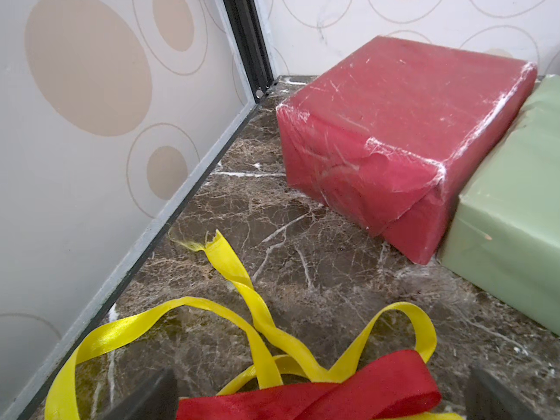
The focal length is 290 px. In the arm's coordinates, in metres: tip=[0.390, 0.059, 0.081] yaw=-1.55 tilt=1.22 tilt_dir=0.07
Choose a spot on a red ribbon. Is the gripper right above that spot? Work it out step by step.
Red ribbon: pixel (314, 414)
Spot straight below the gripper: (333, 412)
Offset right in the image ≈ -0.009 m
Offset up in the image ≈ 0.000 m
Image right, in the arm's axes = (cos(yaw), sin(yaw)) = (cos(-1.55), sin(-1.55)) = (0.021, -1.000)
Image up, in the arm's axes = (-sin(yaw), cos(yaw)) = (1.000, 0.021)
Move = offset right × image right + offset up × image up = -0.009 × (0.021, -1.000) + 0.000 × (1.000, 0.021) = (0.000, 0.009) m
Goal = tip + move = (0.390, 0.059) + (0.000, 0.009) = (0.390, 0.068) m
Length of the move = √(0.000² + 0.009²) = 0.009 m
Lined up (within 0.02 m)? 0.009 < 0.02, so yes
